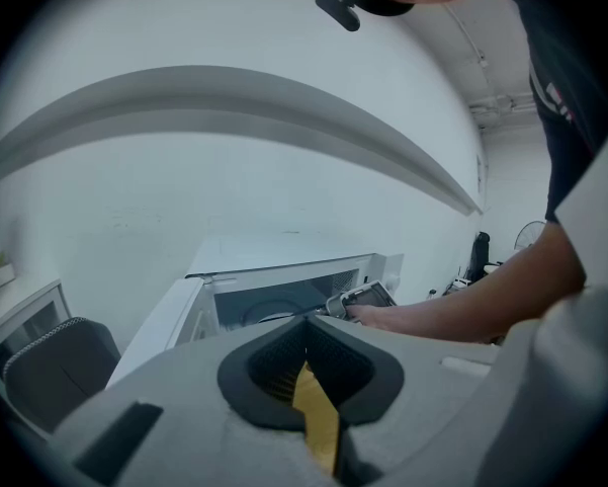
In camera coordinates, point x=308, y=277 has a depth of 25.2 centimeters.
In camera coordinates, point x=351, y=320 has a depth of 21.1 centimeters.
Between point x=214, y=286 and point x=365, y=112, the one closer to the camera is point x=214, y=286.
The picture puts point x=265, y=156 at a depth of 50.1 centimeters.
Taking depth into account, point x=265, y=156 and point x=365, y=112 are 41.8 centimeters apart.
